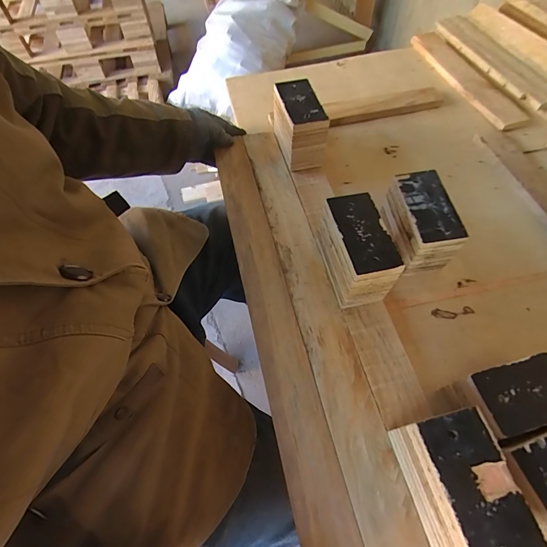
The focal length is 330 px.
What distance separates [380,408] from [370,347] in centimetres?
7.1

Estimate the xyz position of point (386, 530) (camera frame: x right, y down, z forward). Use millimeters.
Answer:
(111, 252, 326)

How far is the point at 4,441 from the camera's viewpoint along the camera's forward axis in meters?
0.172

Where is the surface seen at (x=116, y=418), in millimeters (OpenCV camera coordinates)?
(-152, 141, 321)

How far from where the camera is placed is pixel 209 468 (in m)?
0.394

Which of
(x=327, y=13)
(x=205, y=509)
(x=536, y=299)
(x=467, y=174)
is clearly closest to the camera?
(x=205, y=509)

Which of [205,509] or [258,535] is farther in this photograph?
[258,535]

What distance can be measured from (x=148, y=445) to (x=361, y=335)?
0.277 meters

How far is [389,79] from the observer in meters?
0.716

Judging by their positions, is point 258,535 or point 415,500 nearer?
point 415,500

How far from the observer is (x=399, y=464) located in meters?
0.349

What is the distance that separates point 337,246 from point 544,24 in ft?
2.482

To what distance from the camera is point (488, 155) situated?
0.582m

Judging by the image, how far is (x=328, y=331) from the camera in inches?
16.60

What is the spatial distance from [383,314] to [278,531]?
0.305 m

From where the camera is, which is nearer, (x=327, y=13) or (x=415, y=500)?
(x=415, y=500)

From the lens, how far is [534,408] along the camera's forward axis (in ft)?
1.024

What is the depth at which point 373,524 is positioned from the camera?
12.92 inches

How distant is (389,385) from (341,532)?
0.510 feet

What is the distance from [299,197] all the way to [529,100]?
1.664 feet

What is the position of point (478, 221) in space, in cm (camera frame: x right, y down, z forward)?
(32.9, -8.4, 53.1)

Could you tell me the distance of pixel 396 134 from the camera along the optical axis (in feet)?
2.098

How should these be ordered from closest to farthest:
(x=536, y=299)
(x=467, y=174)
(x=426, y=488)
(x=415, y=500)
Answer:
(x=426, y=488), (x=415, y=500), (x=536, y=299), (x=467, y=174)
